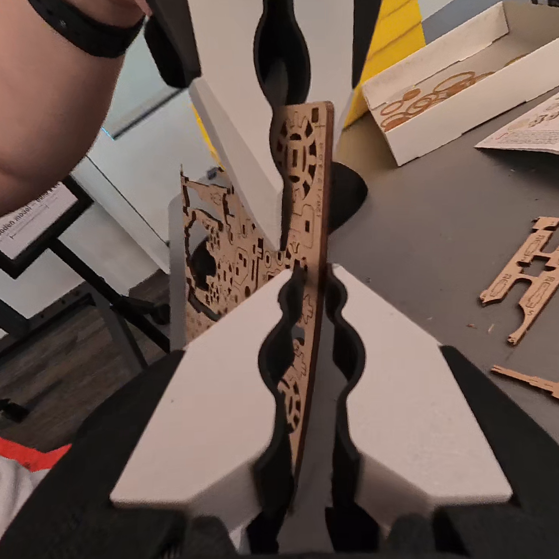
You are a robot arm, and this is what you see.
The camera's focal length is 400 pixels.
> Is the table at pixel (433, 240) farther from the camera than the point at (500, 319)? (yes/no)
yes
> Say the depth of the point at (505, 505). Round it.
It's roughly 6 cm from the lens.
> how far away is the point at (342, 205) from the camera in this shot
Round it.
It's about 34 cm away.
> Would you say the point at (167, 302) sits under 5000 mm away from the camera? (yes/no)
yes
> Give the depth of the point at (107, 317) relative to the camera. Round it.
Looks like 161 cm.
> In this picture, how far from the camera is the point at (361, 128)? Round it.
I'd estimate 48 cm.
